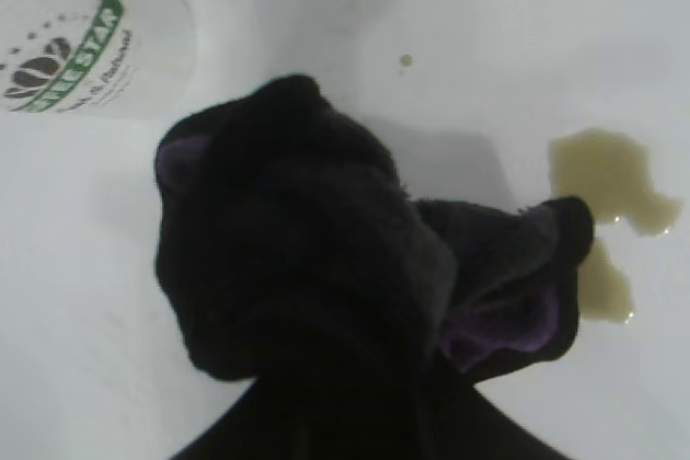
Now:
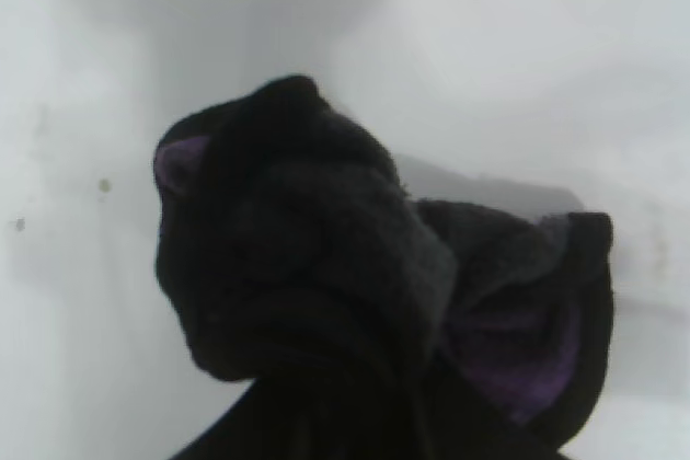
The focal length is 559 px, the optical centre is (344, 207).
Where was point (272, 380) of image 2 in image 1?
on the gripper
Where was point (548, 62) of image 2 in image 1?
out of view
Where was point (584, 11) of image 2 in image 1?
out of view
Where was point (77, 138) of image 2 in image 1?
[382, 19]
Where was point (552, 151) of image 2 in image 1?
out of view
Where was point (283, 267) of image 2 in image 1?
moved
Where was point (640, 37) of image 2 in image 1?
out of view
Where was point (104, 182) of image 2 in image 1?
[403, 59]
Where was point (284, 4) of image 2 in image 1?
out of view
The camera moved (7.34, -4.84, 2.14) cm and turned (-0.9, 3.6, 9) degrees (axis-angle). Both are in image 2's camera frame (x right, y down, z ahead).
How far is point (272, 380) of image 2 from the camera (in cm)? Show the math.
In image 1: it moves with the camera, so can't triangulate
Depth ~ 8.8 cm
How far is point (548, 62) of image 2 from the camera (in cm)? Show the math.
In image 1: out of view, so can't triangulate
Depth ~ 13.4 cm
